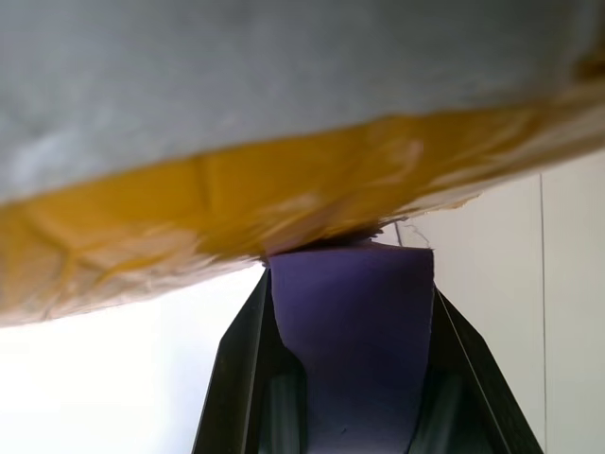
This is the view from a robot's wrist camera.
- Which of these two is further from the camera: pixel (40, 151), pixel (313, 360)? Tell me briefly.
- My answer is pixel (313, 360).
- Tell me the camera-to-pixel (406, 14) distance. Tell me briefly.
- Close to 3.9 centimetres.
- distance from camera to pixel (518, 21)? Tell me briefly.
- Estimated at 3.7 centimetres.
